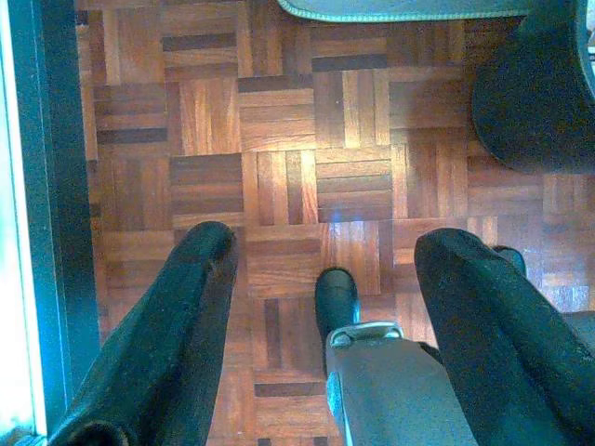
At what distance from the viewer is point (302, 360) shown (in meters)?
0.64

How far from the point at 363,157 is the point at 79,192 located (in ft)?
1.55

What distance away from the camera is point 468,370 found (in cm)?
7.6

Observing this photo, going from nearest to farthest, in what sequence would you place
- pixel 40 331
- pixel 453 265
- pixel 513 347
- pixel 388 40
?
pixel 513 347, pixel 453 265, pixel 40 331, pixel 388 40

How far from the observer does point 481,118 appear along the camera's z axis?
600 mm

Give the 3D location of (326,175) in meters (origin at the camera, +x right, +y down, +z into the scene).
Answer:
(0.050, -0.078, 0.636)

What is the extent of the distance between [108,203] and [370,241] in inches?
17.85

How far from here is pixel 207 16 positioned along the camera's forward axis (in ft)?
2.04

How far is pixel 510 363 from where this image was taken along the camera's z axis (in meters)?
0.06

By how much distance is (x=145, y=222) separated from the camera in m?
0.64

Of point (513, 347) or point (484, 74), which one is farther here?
point (484, 74)

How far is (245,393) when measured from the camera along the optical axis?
640mm

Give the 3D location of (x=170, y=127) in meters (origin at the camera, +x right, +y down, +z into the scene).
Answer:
(-0.215, -0.158, 0.636)

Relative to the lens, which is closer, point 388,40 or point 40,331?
point 40,331

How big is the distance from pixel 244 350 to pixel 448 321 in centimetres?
60.0

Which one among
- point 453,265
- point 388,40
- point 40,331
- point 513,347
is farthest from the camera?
point 388,40

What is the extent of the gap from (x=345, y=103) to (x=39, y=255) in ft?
1.70

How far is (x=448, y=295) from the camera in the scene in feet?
0.28

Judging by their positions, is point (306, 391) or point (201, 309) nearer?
point (201, 309)

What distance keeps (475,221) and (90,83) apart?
694 mm

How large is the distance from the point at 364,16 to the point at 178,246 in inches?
24.93

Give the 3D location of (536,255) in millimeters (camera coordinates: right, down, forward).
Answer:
(412, 59, 635)

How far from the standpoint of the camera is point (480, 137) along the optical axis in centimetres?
62.4
